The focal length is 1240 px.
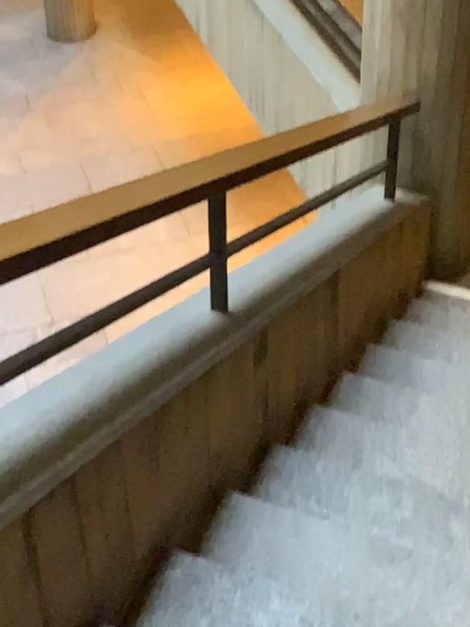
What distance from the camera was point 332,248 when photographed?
390 cm

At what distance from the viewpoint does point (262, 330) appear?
3.23 metres

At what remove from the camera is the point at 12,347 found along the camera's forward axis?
212cm

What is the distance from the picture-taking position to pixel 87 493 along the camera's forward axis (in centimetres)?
236

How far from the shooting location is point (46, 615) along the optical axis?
229 cm

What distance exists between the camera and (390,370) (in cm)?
422

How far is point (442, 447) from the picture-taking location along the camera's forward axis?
3.64m

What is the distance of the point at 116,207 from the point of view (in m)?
2.36

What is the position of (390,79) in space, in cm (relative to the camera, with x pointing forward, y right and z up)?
(472, 60, 90)

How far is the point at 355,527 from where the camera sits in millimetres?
3060

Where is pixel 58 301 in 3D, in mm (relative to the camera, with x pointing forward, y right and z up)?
(2242, -321, 23)
